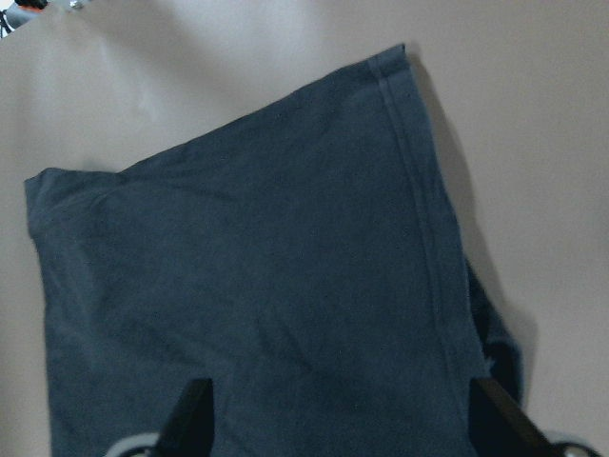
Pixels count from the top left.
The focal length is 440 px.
The actual distance between the hemmed cloth @ (x=266, y=285) and point (x=243, y=31) is close to 20 centimetres.
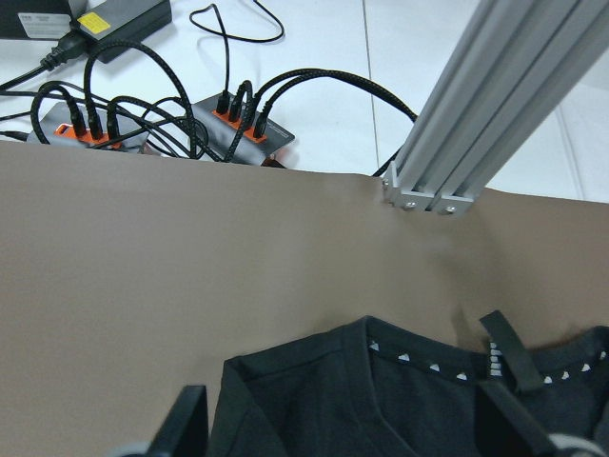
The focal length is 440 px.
The actual distance between the collar @ (x=428, y=358) and point (x=328, y=205) is close to 13 centimetres.
